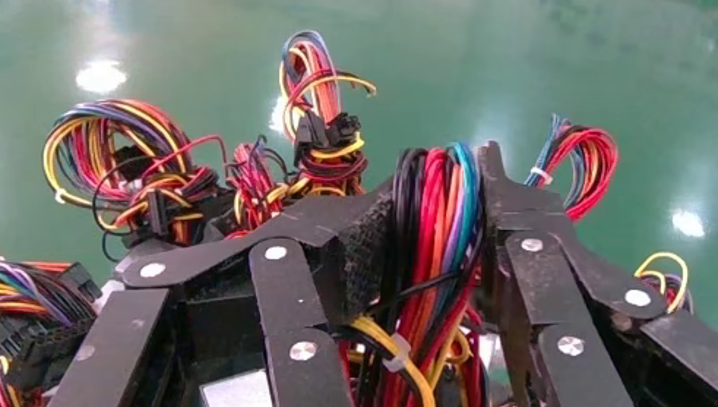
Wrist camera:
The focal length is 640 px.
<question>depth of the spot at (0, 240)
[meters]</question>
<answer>1.78</answer>
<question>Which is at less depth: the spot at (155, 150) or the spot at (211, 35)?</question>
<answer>spot at (155, 150)</answer>
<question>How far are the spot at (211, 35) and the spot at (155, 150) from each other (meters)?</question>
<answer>2.67</answer>
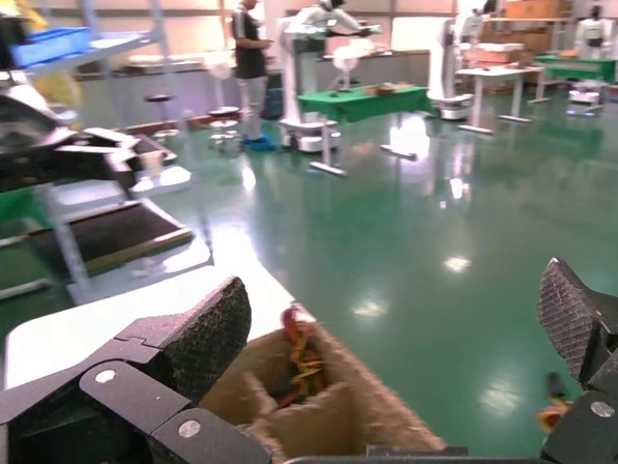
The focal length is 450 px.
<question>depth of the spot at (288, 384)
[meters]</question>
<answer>0.57</answer>
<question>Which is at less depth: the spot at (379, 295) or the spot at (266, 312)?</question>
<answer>spot at (266, 312)</answer>
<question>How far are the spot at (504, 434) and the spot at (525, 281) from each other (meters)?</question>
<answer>1.06</answer>
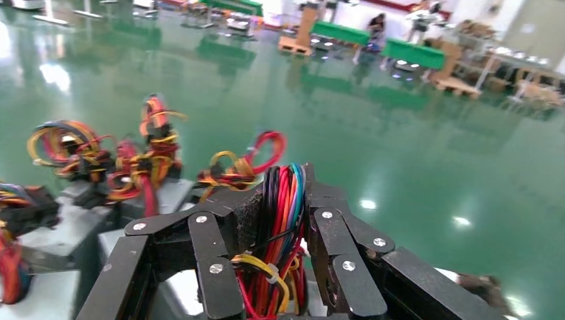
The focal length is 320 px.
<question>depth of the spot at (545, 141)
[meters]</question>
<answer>4.73</answer>
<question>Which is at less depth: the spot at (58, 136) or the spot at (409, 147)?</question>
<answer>spot at (58, 136)</answer>
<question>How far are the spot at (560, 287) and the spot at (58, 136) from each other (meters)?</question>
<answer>2.89</answer>
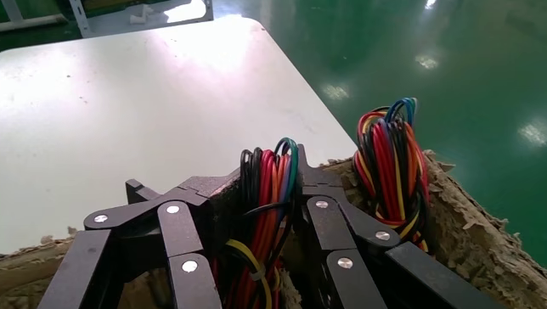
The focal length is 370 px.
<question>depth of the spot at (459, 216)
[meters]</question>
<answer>0.18</answer>
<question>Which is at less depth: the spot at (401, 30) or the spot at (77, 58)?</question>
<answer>spot at (77, 58)</answer>
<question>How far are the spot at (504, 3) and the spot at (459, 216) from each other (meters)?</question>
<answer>3.12</answer>
